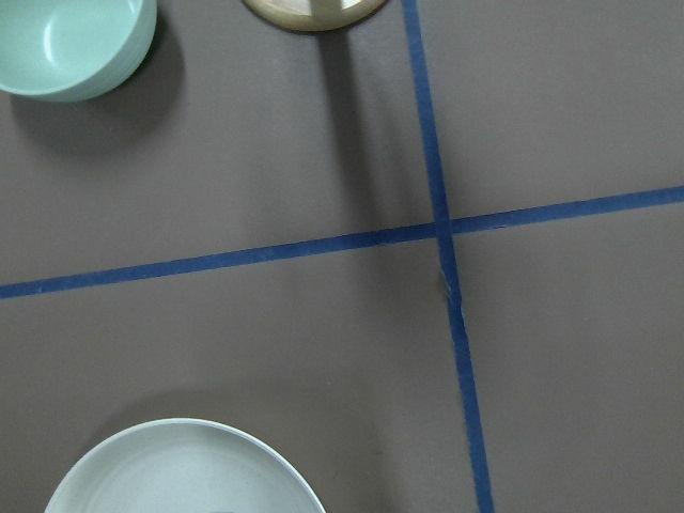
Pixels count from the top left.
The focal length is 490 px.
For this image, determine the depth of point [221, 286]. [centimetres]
34.0
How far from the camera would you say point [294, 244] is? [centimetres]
33.7
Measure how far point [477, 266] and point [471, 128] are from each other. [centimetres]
9.2
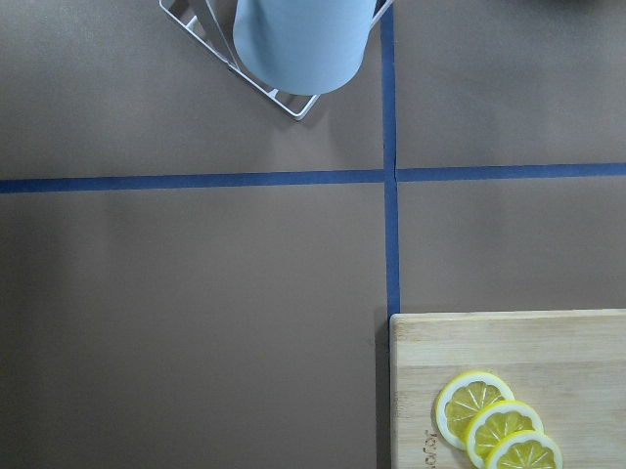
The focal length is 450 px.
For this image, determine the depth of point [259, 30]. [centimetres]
22.5
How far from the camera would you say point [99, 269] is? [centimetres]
34.6
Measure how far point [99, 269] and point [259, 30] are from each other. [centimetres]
22.2
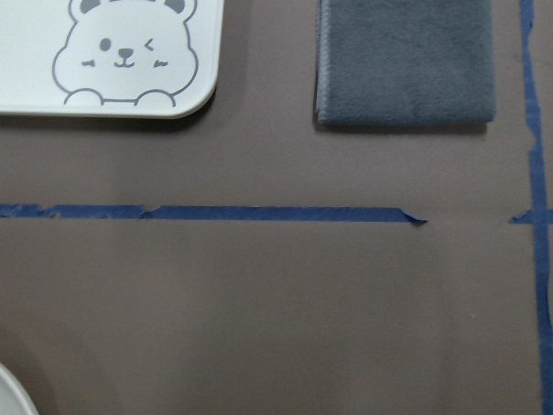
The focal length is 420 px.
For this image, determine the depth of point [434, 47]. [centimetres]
28.9
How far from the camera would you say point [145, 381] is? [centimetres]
28.6
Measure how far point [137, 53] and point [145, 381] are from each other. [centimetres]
23.6
